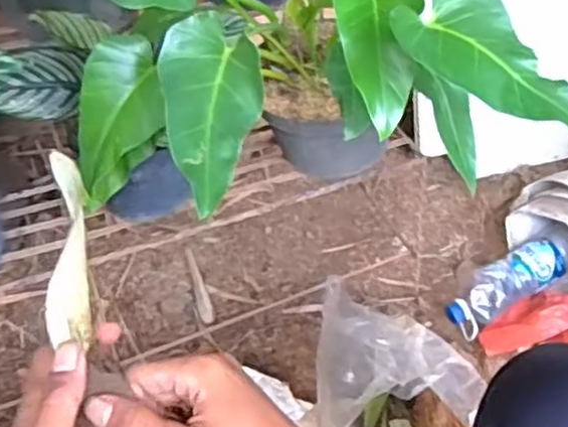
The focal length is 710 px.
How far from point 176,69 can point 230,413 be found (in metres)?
0.366

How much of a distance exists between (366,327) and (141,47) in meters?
0.452

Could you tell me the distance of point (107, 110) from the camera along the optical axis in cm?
79.0

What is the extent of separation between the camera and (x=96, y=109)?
78.9cm

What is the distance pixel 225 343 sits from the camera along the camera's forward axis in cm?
122.3

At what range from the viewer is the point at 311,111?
97.8 cm

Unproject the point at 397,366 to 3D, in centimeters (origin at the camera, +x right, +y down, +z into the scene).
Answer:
(14.6, 19.1, 90.4)

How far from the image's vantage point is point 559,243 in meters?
1.188

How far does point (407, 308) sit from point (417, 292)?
0.131 feet

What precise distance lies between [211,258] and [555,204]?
0.658m

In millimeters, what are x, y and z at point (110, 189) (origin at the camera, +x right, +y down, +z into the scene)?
(-199, -30, 871)

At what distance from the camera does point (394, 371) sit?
89.9 centimetres

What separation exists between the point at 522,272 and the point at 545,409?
795mm

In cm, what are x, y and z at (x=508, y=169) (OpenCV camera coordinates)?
(48.1, -9.3, 147.4)

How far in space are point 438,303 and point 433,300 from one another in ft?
0.047

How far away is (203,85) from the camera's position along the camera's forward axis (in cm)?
69.5

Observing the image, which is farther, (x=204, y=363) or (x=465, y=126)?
(x=465, y=126)

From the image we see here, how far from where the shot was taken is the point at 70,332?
440 mm

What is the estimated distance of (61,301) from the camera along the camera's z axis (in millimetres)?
442
